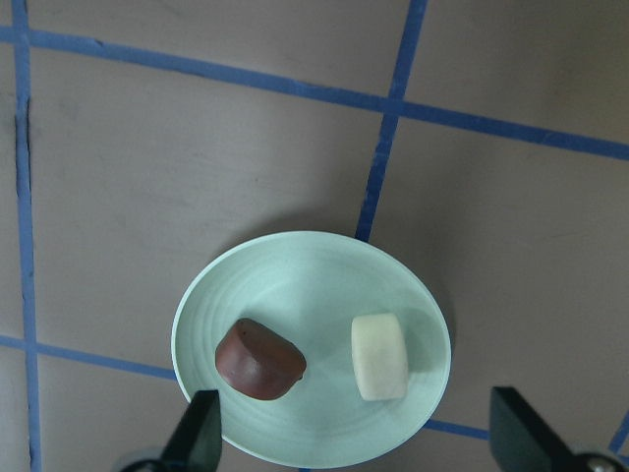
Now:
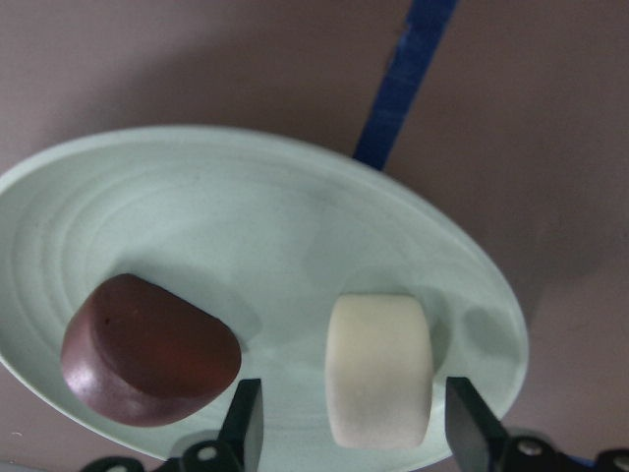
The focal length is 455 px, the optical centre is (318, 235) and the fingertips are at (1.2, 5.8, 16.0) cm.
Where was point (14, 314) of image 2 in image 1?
[186, 345]
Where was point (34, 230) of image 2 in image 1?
[208, 295]
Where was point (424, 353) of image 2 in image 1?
[400, 341]
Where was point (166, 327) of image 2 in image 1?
[270, 339]
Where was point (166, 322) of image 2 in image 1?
[269, 337]
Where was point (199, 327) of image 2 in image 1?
[284, 343]
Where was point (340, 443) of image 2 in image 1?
[365, 398]
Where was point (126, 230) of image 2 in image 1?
[249, 293]
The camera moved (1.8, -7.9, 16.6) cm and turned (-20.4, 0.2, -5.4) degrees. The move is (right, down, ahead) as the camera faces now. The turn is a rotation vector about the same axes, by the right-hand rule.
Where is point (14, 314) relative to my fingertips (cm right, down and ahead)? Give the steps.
Match in image 1: (186, 345)
Lens distortion: small
Without the rotation = (186, 345) rotated by (20.4, -0.2, 5.4) degrees = (184, 168)
Disparity in x = 184 - 14 = 170 px
Pixels from centre = 184 - 318 = -134 px
Depth = (focal length * move right - pixels from centre * move ahead) / disparity = (455 * 1.8 - (-134) * 16.6) / 170 = (819 - (-2224.4)) / 170 = 3043.4 / 170 = 17.9 cm
Right of the camera = (x - centre x) * depth / focal length = (14 - 318) * 17.9 / 455 = -12.0 cm
Down from the camera = (y - centre y) * depth / focal length = (314 - 235) * 17.9 / 455 = 3.1 cm
Offset = (right, down, depth) - fingertips = (-12.0, 3.1, 17.9) - (1.2, 5.8, 16.0) = (-13.2, -2.7, 1.9) cm
Between the fingers? no
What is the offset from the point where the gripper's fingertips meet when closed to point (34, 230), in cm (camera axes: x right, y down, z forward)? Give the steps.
Match in image 1: (208, 295)
Lens distortion: small
Without the rotation = (208, 295) rotated by (20.4, -0.2, 5.4) degrees = (207, 120)
Disparity in x = 207 - 34 = 173 px
Pixels from centre = 207 - 318 = -111 px
Depth = (focal length * move right - pixels from centre * move ahead) / disparity = (455 * 1.8 - (-111) * 16.6) / 173 = (819 - (-1842.6)) / 173 = 2661.6 / 173 = 15.4 cm
Right of the camera = (x - centre x) * depth / focal length = (34 - 318) * 15.4 / 455 = -9.6 cm
Down from the camera = (y - centre y) * depth / focal length = (230 - 235) * 15.4 / 455 = -0.2 cm
Offset = (right, down, depth) - fingertips = (-9.6, -0.2, 15.4) - (1.2, 5.8, 16.0) = (-10.8, -6.0, -0.6) cm
Between the fingers? no
